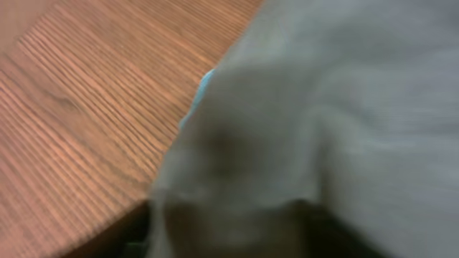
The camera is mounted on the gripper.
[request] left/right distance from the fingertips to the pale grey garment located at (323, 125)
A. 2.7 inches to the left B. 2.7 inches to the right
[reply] B
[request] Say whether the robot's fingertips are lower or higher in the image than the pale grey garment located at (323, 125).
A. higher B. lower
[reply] B
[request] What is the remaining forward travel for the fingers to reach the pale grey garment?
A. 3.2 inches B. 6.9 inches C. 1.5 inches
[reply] A
